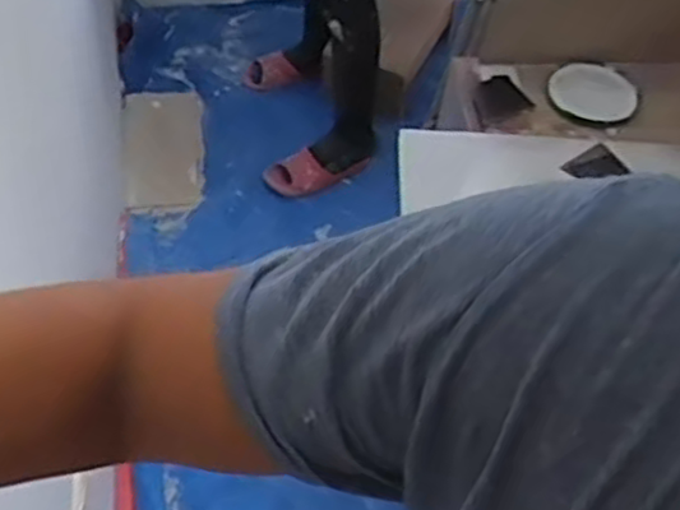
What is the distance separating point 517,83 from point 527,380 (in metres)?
1.518

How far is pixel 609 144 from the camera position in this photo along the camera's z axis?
5.315ft

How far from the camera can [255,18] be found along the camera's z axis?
249.8 cm

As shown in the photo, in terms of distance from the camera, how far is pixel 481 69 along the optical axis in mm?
1687

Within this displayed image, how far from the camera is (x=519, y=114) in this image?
1624 millimetres

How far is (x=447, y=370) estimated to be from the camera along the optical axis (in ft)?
0.920

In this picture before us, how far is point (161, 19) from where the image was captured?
7.722 ft

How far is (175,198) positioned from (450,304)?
181.7cm

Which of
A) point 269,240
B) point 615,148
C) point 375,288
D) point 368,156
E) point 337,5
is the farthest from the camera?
point 368,156

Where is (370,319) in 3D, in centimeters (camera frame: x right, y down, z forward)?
(1.1, 2.3, 31.1)

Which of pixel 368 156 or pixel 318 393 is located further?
pixel 368 156

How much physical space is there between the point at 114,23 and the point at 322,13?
0.677 meters

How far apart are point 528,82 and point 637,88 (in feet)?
0.748

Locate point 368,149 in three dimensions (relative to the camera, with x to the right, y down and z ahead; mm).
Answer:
(73, -274, 2252)

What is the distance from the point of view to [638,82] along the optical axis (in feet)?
5.756

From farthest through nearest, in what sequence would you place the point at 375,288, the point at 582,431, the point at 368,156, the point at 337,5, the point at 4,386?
the point at 368,156 > the point at 337,5 > the point at 4,386 > the point at 375,288 > the point at 582,431

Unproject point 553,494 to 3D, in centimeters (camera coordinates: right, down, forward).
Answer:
(6.5, 7.3, 26.4)

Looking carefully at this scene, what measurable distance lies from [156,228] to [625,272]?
1.787 metres

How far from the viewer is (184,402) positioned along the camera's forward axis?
0.383 meters

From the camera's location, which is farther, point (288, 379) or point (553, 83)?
point (553, 83)

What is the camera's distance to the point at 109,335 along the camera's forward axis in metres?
0.378

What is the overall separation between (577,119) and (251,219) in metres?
0.793
